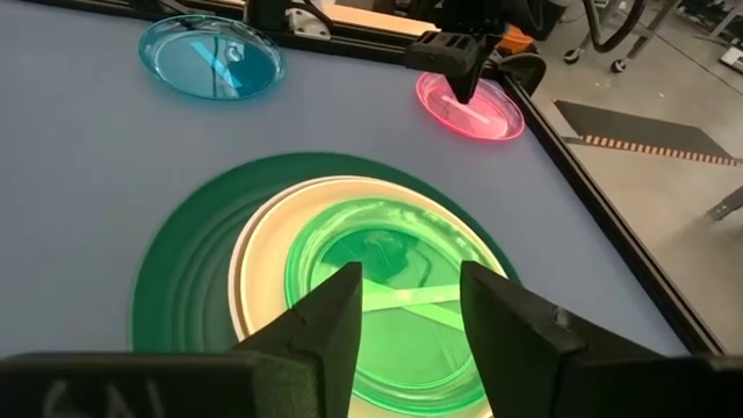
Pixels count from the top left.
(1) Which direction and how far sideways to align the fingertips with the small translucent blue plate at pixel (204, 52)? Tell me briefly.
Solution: From here, 21.2 cm to the left.
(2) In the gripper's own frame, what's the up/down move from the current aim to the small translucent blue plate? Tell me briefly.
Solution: The small translucent blue plate is 7.8 cm up.
